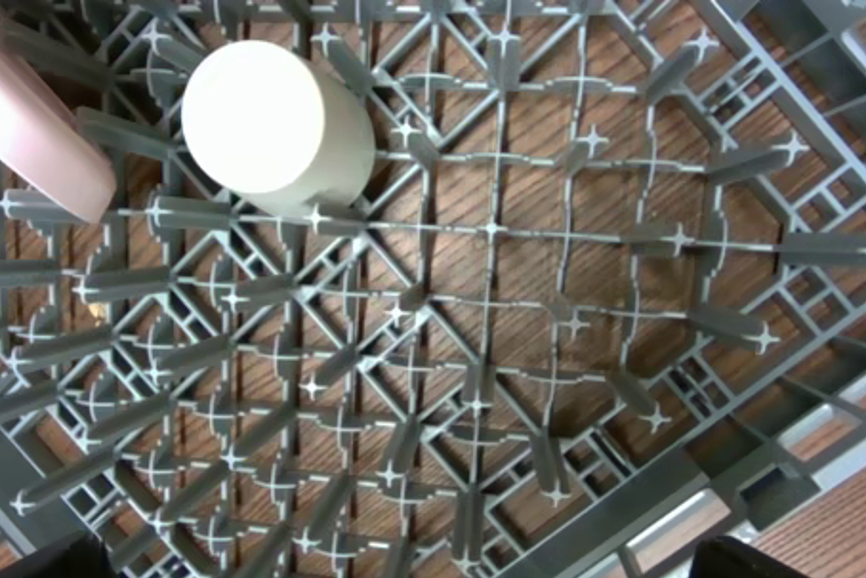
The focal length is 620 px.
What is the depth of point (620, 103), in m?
0.315
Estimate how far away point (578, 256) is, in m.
0.333
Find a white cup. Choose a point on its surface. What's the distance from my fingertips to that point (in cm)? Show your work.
Where the fingertips would meet: at (398, 568), depth ≈ 9.5 cm
White cup: at (279, 136), depth ≈ 23.9 cm
Ahead = object depth − fingertip depth = 23.9 − 9.5 = 14.4 cm
Right of the fingertips ≈ -4.6 cm
Down from the fingertips ≈ -11.4 cm
Total distance = √(ahead² + right² + down²) = √(14.4² + (-4.6)² + (-11.4)²) = 18.9 cm
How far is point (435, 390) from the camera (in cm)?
35.3
